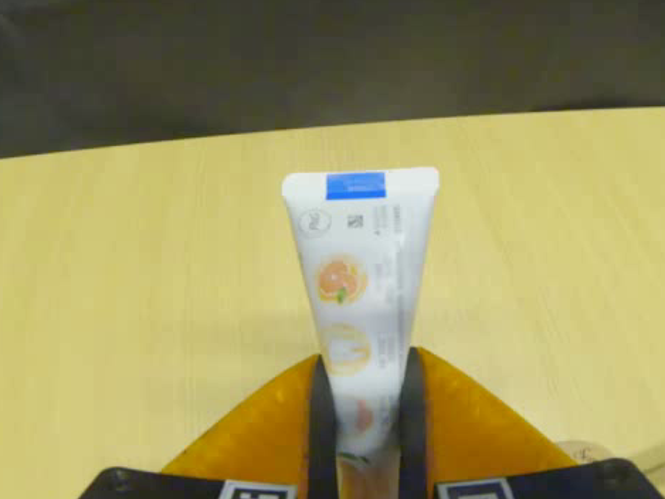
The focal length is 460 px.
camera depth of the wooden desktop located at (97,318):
35.0 cm
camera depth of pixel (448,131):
48.1 cm
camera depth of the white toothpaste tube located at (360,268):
10.5 cm
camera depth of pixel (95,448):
28.2 cm
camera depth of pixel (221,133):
50.7 cm
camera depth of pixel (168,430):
29.8 cm
